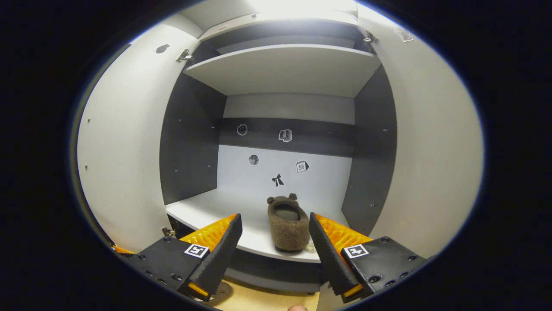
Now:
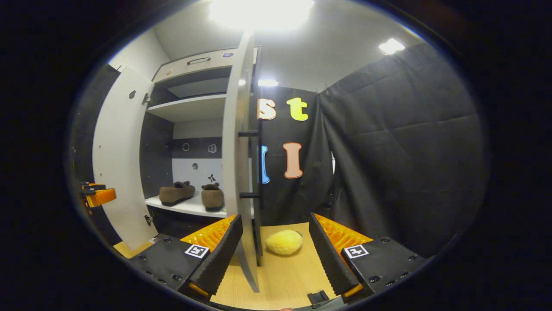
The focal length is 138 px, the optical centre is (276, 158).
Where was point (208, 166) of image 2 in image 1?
[276, 161]
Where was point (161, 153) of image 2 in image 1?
[202, 135]
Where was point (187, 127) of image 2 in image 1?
[247, 102]
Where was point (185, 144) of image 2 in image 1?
[242, 125]
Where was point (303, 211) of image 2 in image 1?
hidden
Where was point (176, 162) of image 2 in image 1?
[224, 150]
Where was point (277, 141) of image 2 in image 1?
hidden
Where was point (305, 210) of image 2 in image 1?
hidden
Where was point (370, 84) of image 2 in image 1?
out of view
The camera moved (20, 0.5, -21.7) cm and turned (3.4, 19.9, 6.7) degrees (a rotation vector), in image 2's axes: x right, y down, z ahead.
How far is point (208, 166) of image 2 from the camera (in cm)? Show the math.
In image 1: (276, 161)
Lens distortion: too large to triangulate
Depth ≈ 66.0 cm
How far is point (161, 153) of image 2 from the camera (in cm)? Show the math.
In image 1: (202, 135)
Lens distortion: too large to triangulate
Depth ≈ 52.8 cm
